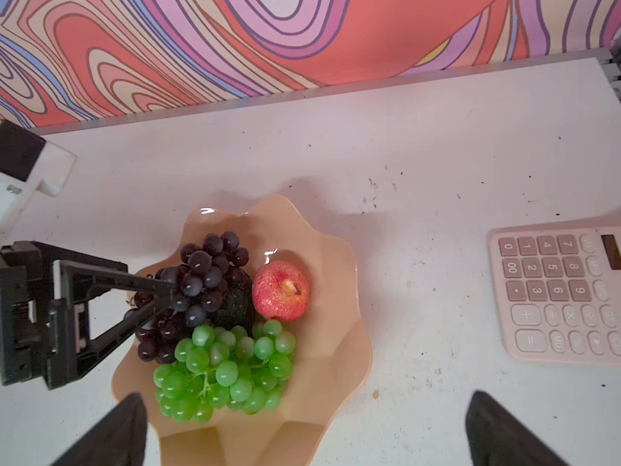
Taking horizontal pixel position as a number rising toward the right, does the small red fruit seen at (281, 289) score higher than the pink calculator? no
In the camera's view, should the gripper head right or left to get from the small red fruit seen at (281, 289) to the pink calculator? right
